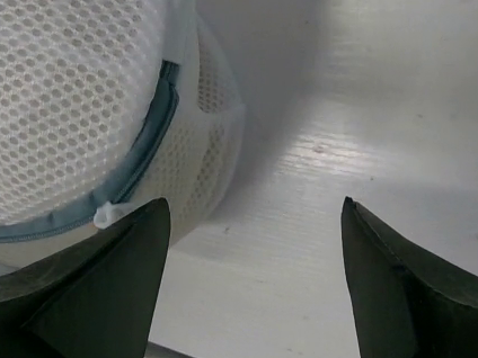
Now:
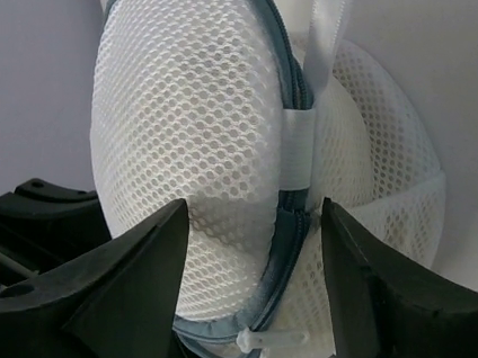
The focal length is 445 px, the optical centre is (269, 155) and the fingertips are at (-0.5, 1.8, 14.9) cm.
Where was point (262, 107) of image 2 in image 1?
out of view
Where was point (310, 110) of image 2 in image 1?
out of view
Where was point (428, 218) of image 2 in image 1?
[232, 140]
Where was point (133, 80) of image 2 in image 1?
out of view
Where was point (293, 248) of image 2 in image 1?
[164, 118]
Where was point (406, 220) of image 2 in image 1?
[222, 135]
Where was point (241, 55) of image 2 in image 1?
out of view
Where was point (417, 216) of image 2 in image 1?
[228, 135]
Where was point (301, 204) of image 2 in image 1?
[173, 79]
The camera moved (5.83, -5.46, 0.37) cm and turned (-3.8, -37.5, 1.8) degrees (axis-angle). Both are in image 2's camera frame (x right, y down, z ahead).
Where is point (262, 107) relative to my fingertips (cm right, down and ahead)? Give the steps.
Match in image 1: out of view, so can't triangulate
Estimated depth ≈ 13.3 cm
Right of the camera = (x - centre x) * depth / focal length = (262 - 269) * 13.3 / 445 = -0.2 cm
Down from the camera = (y - centre y) * depth / focal length = (107 - 155) * 13.3 / 445 = -1.4 cm
Offset = (right, down, depth) - fingertips = (-0.2, -1.4, 13.3) - (-0.5, 1.8, 14.9) = (0.3, -3.2, -1.6) cm
Would the fingertips close on that exact spot? no
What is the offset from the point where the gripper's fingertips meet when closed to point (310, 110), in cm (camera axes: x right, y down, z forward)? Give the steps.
Match in image 1: out of view, so can't triangulate
Estimated depth ≈ 13.6 cm
Right of the camera = (x - centre x) * depth / focal length = (310 - 269) * 13.6 / 445 = 1.3 cm
Down from the camera = (y - centre y) * depth / focal length = (110 - 155) * 13.6 / 445 = -1.4 cm
Offset = (right, down, depth) - fingertips = (1.3, -1.4, 13.6) - (-0.5, 1.8, 14.9) = (1.8, -3.2, -1.3) cm
Would the fingertips close on that exact spot? no
